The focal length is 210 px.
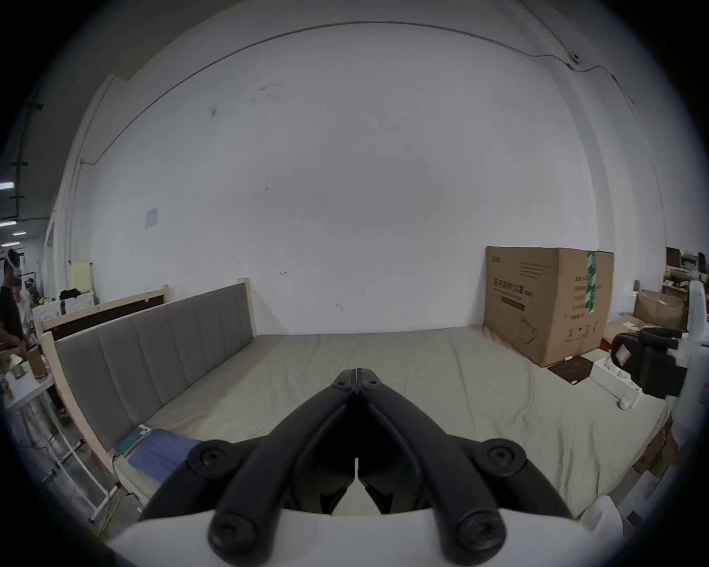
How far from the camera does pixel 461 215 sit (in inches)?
43.80

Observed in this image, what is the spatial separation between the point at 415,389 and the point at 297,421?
0.707m

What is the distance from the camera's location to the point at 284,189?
1.158m

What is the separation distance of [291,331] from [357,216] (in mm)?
816

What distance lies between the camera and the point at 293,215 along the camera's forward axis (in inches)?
46.48

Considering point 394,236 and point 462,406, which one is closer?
point 462,406

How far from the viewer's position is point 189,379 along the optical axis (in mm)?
646

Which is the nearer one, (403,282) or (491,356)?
(491,356)

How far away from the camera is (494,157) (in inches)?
39.88

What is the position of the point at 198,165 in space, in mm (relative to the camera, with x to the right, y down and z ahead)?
(-1212, -919, 1156)

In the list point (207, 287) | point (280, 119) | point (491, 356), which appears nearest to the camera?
point (491, 356)

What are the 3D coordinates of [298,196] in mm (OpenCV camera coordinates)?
(-337, -530, 1161)

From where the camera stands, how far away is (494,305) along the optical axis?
41.79 inches

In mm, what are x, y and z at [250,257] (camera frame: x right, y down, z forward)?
(-664, -176, 1234)

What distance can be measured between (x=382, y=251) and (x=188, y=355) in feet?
3.647

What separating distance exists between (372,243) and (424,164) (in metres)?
0.585

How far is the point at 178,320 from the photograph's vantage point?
64.4 cm

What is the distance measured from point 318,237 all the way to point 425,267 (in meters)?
0.648

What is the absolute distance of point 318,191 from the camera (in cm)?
115.0

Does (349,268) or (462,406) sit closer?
(462,406)

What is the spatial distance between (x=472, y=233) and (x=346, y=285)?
2.710ft

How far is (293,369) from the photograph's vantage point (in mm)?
845

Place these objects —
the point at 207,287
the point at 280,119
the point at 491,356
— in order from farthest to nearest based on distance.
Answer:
the point at 207,287 → the point at 280,119 → the point at 491,356
